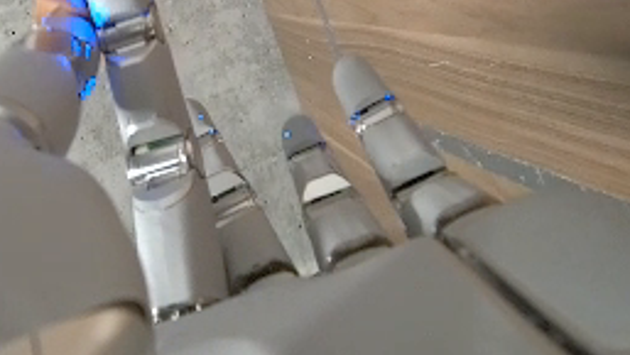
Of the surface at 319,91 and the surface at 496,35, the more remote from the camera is the surface at 319,91.
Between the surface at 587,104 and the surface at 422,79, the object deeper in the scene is the surface at 422,79.
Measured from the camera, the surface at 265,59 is 0.79m away.
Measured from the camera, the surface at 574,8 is 0.29m away.
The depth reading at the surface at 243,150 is 0.82m.
